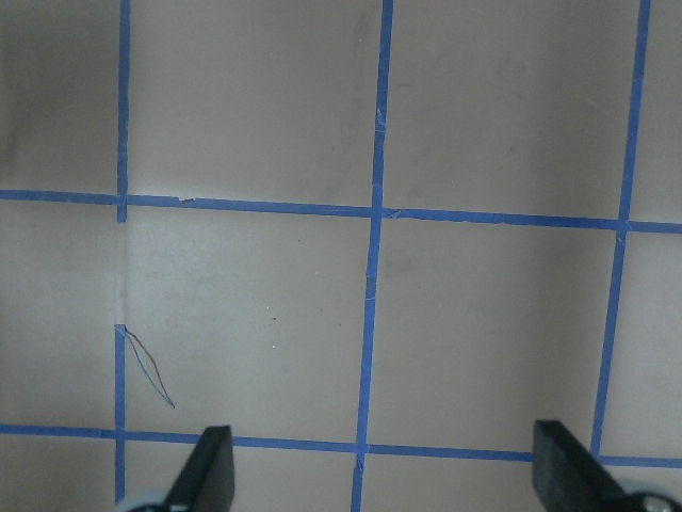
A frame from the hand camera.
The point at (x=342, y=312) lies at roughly 19.4 inches from the camera.
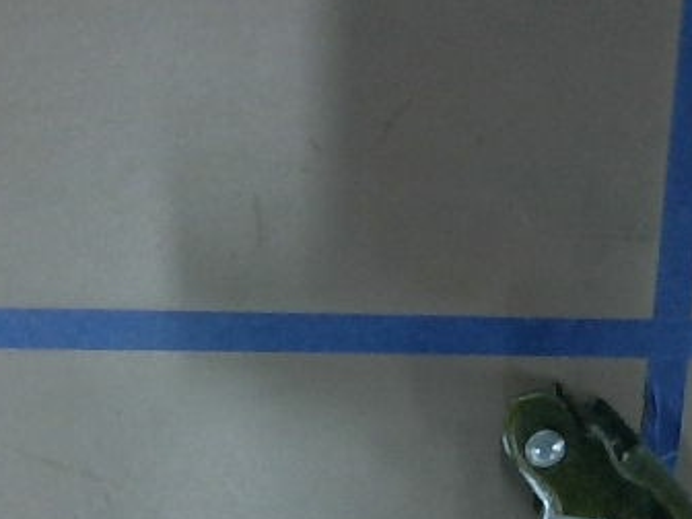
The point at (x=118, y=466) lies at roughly 9.2 inches from the camera.
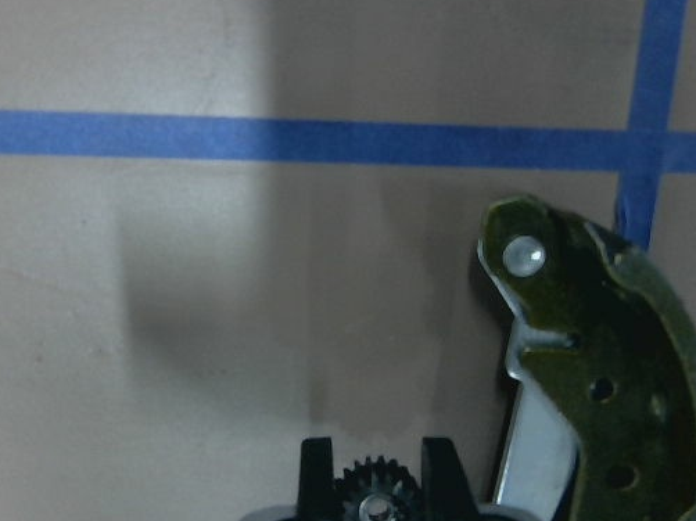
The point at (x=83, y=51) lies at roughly 5.5 inches from the camera.
